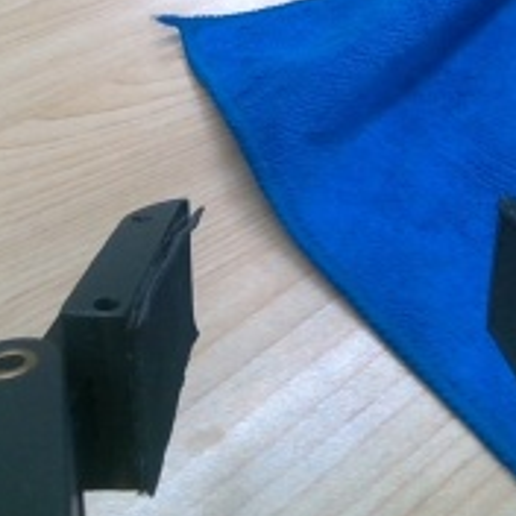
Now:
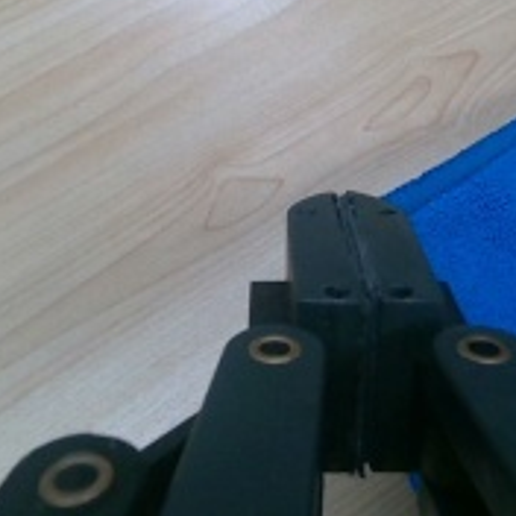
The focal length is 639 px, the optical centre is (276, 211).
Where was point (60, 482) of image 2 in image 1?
on the gripper
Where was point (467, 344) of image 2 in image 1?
on the gripper
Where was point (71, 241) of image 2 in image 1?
out of view
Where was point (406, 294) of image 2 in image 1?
on the gripper
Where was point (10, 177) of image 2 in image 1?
out of view
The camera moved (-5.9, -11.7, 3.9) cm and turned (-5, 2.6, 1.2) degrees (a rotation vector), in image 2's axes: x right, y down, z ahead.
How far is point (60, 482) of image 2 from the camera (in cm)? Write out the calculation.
Match in image 1: it moves with the camera, so can't triangulate
Depth by eye ≈ 5.8 cm
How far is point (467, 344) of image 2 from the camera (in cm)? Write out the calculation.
Match in image 1: it moves with the camera, so can't triangulate
Depth by eye ≈ 7.6 cm
